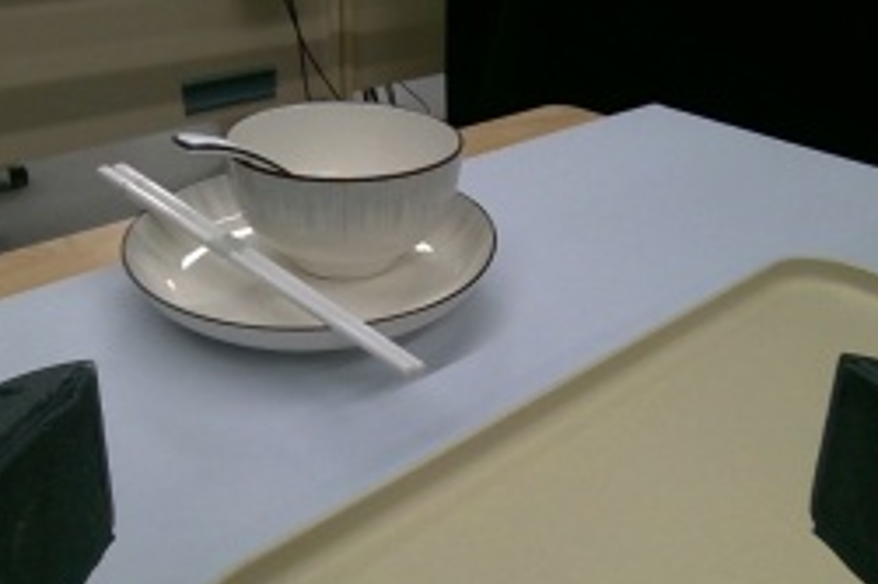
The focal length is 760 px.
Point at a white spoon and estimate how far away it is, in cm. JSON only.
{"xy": [197, 141], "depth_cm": 30.9}
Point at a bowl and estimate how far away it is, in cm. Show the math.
Location: (341, 211)
Edge pixels: (232, 190), (456, 190)
Size in pixels = 456 − 232 = 224 px
True size ≈ 10.2 cm
Distance = focal length × true size / size in pixels = 760 × 10.2 / 224 = 34.6 cm
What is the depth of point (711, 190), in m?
0.50
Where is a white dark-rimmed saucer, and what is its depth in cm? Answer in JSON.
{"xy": [197, 288], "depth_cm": 36.6}
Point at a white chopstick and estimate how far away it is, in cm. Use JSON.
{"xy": [243, 257], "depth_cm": 33.4}
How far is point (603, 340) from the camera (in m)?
0.35
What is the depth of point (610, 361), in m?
0.32
